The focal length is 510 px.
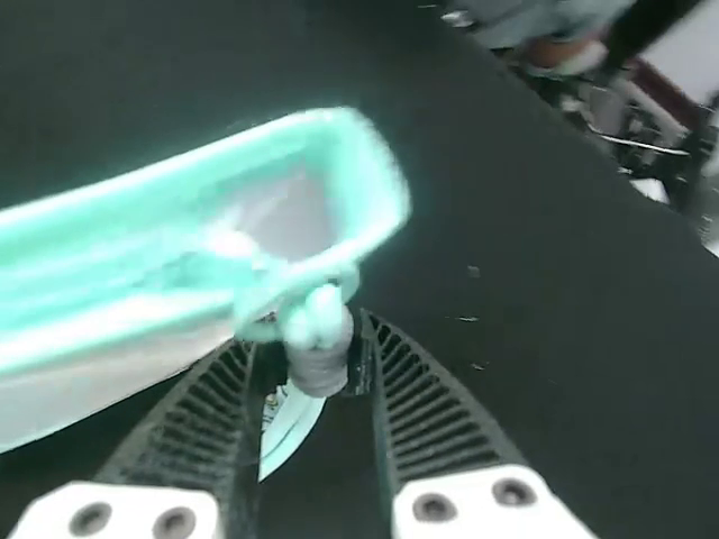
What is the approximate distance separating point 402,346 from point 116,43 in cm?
31.7

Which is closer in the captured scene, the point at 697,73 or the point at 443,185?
the point at 443,185

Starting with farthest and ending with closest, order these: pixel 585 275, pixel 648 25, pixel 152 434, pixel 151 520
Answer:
pixel 648 25 > pixel 585 275 > pixel 152 434 > pixel 151 520

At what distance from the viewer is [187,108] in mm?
331

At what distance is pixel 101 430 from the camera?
25.4cm

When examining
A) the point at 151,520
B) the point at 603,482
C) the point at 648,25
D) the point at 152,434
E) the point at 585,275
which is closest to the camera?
the point at 151,520

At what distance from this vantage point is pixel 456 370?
0.318m

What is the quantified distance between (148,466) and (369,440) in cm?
22.1

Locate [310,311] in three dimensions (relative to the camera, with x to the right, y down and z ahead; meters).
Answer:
(-0.010, 0.011, 0.114)

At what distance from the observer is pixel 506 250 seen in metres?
0.359

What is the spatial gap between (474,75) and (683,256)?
21.7cm

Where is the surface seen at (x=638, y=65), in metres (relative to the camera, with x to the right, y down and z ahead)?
(0.879, -0.610, 1.578)

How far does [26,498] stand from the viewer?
237 mm

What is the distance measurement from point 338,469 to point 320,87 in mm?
255

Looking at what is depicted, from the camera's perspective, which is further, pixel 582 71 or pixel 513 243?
pixel 582 71

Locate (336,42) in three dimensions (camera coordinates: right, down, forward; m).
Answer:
(-0.013, -0.166, 0.383)

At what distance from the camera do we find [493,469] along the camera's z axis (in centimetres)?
8.1

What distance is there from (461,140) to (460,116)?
22 mm

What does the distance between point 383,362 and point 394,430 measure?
2.1 cm

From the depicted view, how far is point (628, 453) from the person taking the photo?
330 millimetres

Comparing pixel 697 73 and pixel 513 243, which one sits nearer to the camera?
pixel 513 243

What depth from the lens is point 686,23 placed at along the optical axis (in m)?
1.431

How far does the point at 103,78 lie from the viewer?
1.057 ft
